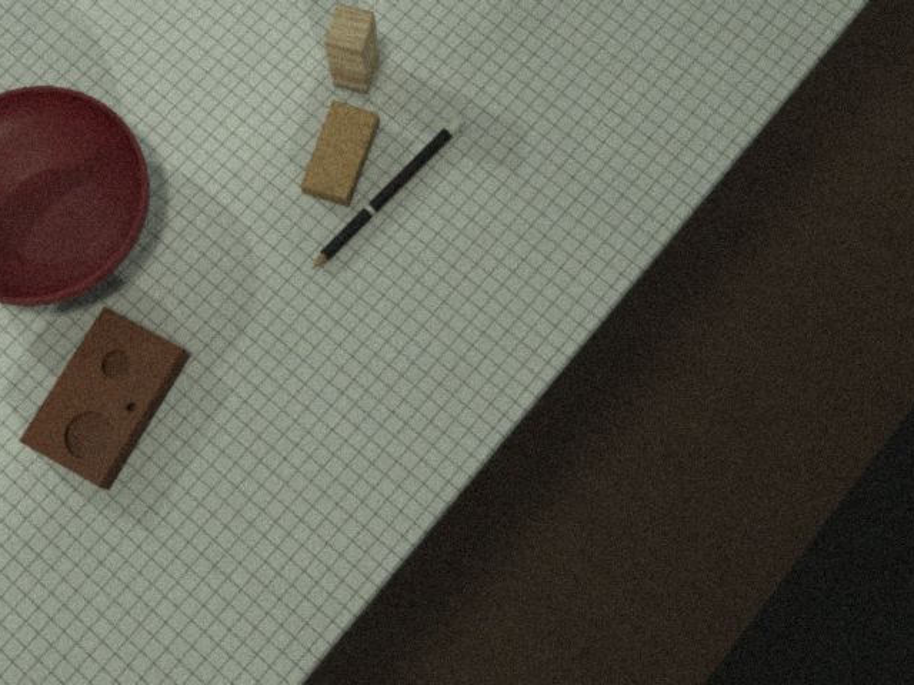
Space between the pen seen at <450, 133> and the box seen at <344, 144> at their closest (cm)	0.8
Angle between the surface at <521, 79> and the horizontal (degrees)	0
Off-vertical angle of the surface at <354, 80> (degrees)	0
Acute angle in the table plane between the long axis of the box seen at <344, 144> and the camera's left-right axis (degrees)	72
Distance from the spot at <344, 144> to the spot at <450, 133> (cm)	6.3
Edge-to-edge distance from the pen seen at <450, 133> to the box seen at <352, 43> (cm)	5.0
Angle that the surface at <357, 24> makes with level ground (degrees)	0
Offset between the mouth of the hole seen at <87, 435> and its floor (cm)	0.6
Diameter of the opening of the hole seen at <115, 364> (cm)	1.6
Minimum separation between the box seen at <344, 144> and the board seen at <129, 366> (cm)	11.6
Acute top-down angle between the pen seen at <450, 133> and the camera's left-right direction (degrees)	47
